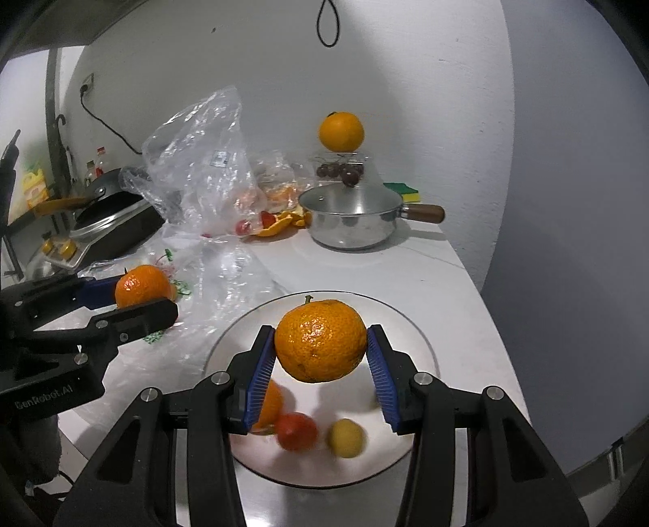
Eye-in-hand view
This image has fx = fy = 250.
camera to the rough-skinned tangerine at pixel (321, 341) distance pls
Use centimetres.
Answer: 10.0 cm.
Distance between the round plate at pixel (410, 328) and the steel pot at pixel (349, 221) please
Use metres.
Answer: 0.181 m.
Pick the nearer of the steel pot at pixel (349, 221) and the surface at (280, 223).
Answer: The steel pot at pixel (349, 221).
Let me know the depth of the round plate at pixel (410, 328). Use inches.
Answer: 7.6 in.
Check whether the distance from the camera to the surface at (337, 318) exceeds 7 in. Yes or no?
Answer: No.
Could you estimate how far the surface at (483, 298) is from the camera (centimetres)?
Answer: 49.7 cm.
